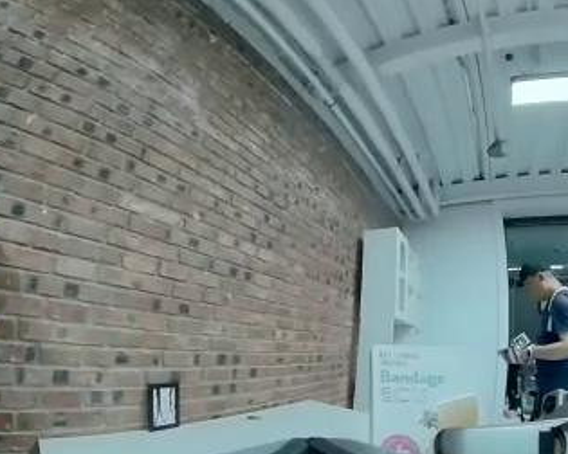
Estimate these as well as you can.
What depth does the camera see the spot at (311,238) at (cm)?
Answer: 158.8
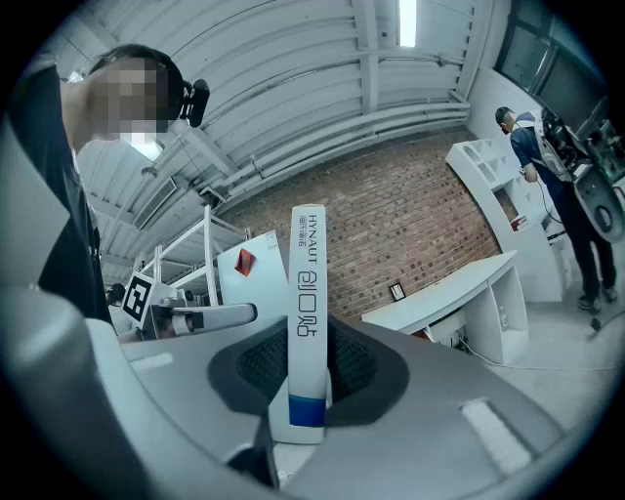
What depth does the camera see the spot at (226,229) at (cm)?
Answer: 136.2
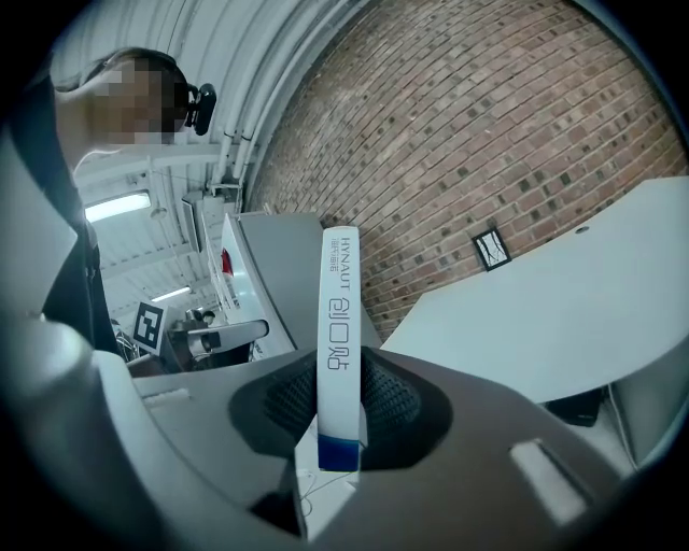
What depth does the camera see the spot at (362,181) at (cm)?
Answer: 83.8
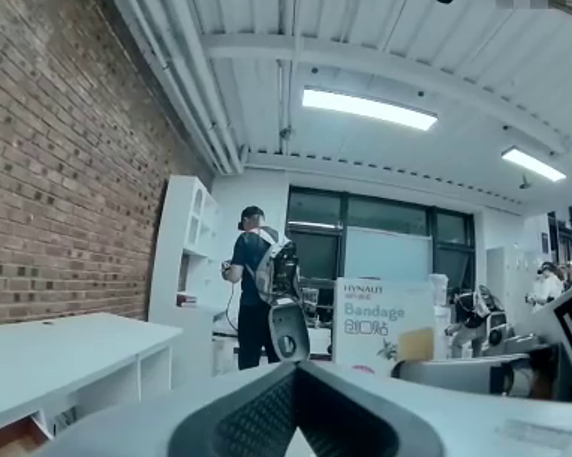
What depth does the camera see the spot at (157,310) at (cm)?
Answer: 169.0
